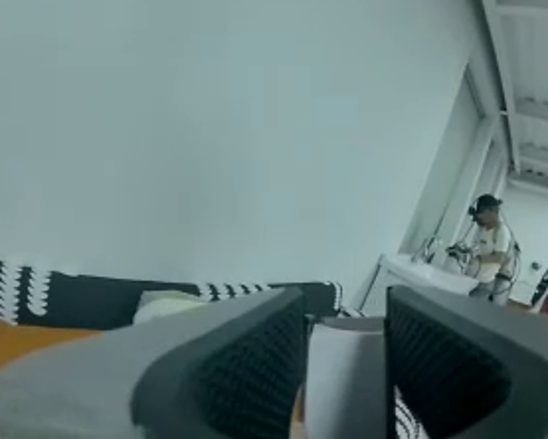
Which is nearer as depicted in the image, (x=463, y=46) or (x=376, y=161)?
(x=376, y=161)

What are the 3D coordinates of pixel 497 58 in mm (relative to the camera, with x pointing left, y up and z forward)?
(-1868, 1281, 1808)

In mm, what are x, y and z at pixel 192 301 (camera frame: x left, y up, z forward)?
(219, -224, 839)

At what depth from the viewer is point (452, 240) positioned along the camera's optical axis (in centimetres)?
292.8

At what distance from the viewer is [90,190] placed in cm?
61.7

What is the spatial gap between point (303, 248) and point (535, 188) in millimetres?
5257

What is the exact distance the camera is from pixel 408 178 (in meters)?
1.630

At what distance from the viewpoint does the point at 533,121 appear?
277.7 centimetres

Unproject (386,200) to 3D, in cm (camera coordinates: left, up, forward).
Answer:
(-60.2, 8.5, 154.5)

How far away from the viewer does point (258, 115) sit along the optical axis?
2.676 feet

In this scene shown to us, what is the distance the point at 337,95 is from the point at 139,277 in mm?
843

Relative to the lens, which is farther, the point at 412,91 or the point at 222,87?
the point at 412,91

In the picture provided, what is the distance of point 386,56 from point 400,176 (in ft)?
2.339

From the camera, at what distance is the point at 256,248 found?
1.044m

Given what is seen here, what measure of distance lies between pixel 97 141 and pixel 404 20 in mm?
1276

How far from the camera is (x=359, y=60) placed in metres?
0.968

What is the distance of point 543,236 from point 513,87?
3.150m

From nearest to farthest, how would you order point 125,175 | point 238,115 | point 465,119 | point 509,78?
point 125,175 < point 238,115 < point 509,78 < point 465,119

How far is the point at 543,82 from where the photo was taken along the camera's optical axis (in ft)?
6.464

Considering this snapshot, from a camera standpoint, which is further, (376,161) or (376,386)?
(376,161)

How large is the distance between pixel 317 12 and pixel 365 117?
496 mm

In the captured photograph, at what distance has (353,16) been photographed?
85.9cm

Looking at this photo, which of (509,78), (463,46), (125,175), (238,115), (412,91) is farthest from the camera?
(509,78)
